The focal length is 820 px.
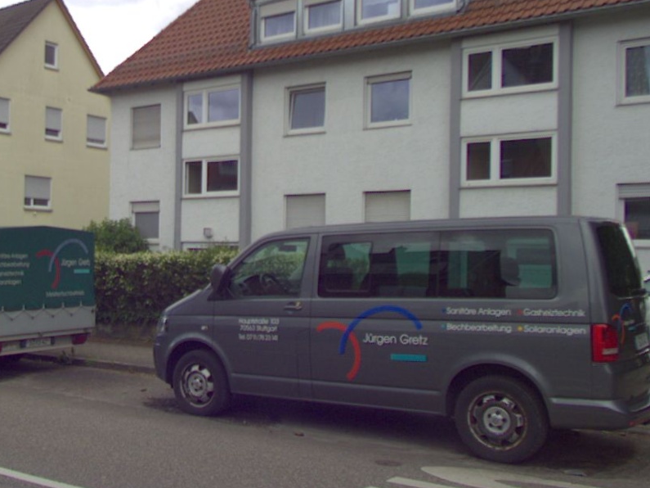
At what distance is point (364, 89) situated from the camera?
2058cm

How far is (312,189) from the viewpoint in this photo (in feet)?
69.3

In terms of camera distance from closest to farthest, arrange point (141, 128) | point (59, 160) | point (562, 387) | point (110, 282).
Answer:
point (562, 387)
point (110, 282)
point (141, 128)
point (59, 160)

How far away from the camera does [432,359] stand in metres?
7.24

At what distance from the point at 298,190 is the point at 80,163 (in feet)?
46.4

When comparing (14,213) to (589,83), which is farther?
(14,213)

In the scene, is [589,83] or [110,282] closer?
[110,282]

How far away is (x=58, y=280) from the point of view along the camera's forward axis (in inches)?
437

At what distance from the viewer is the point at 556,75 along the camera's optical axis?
60.3ft

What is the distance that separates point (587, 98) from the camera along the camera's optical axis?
1823 cm

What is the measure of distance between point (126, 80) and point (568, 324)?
1959 centimetres

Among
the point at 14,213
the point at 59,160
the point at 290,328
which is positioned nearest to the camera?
the point at 290,328

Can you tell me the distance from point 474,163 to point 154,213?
29.7 ft

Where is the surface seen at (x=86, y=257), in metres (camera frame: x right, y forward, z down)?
(-3.48, 11.61, 0.20)

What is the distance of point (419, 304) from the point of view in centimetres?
738

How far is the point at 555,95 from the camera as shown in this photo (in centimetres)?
1832

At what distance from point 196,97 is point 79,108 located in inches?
442

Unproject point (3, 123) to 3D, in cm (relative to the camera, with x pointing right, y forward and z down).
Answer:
(-1178, 2853, -439)

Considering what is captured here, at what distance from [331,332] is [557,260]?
1982 mm

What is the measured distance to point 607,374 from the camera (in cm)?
664

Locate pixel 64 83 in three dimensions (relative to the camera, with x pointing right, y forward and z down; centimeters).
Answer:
(-1028, 3122, -624)

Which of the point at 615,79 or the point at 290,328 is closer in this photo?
the point at 290,328

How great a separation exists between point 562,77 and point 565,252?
631 inches
